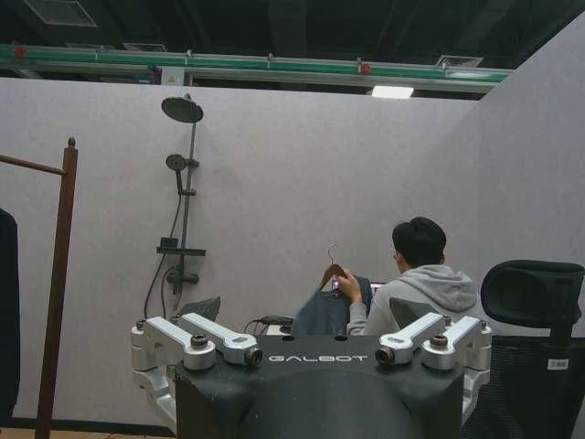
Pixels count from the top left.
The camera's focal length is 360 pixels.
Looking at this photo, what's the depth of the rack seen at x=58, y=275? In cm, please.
136.0 cm
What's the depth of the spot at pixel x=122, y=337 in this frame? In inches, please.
84.0 in
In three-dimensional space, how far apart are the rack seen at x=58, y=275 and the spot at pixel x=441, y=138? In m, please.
2.143 m
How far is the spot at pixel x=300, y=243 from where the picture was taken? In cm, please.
217.4 cm
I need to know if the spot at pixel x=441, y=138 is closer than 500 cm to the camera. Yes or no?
yes
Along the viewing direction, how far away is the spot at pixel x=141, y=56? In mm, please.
3958 mm
